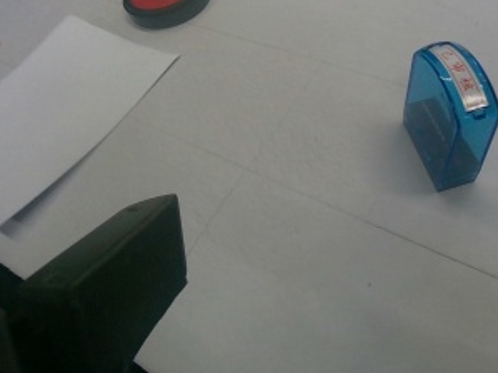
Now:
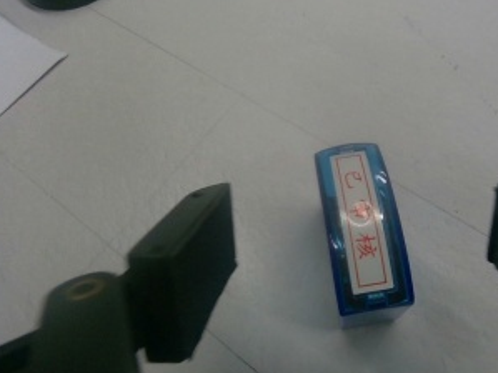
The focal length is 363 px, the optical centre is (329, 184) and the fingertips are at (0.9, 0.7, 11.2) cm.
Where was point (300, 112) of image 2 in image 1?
[370, 66]
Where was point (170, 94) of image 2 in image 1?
[268, 68]
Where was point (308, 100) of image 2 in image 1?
[374, 58]
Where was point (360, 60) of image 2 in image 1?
[405, 28]
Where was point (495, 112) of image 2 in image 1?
out of view
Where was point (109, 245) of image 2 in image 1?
[247, 169]
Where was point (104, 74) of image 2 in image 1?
[212, 63]
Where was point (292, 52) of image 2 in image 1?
[353, 30]
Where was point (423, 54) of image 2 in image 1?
[451, 18]
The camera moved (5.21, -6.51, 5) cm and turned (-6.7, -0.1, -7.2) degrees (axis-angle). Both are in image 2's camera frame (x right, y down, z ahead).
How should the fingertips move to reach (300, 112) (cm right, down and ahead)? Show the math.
Same point in image 1: (370, 66)
Lens distortion: small
Without the rotation = (370, 66) rotated by (6.7, 0.1, 7.2) degrees = (390, 24)
Parallax in x = 390 - 300 = 90 px
Pixels from centre = 390 - 329 = 61 px
Depth = (focal length * move right - pixels from centre * move ahead) / parallax = (363 * 5.21 - 61 * 5) / 90 = (1891.23 - 305) / 90 = 1586.23 / 90 = 17.6 cm
Right of the camera = (x - centre x) * depth / focal length = (300 - 329) * 17.6 / 363 = -1.4 cm
Down from the camera = (y - centre y) * depth / focal length = (112 - 184) * 17.6 / 363 = -3.5 cm
Offset = (right, down, depth) - fingertips = (-1.4, -3.5, 17.6) - (0.9, 0.7, 11.2) = (-2.3, -4.2, 6.4) cm
Between the fingers? no
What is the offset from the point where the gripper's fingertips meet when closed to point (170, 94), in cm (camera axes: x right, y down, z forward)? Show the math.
Same point in image 1: (268, 68)
Lens distortion: small
Without the rotation = (268, 68) rotated by (6.7, 0.1, 7.2) degrees = (284, 12)
Parallax in x = 284 - 170 = 114 px
Pixels from centre = 284 - 329 = -45 px
Depth = (focal length * move right - pixels from centre * move ahead) / parallax = (363 * 5.21 - (-45) * 5) / 114 = (1891.23 - (-225)) / 114 = 2116.23 / 114 = 18.6 cm
Right of the camera = (x - centre x) * depth / focal length = (170 - 329) * 18.6 / 363 = -8.1 cm
Down from the camera = (y - centre y) * depth / focal length = (94 - 184) * 18.6 / 363 = -4.6 cm
Offset = (right, down, depth) - fingertips = (-8.1, -4.6, 18.6) - (0.9, 0.7, 11.2) = (-9.0, -5.3, 7.4) cm
Between the fingers? no
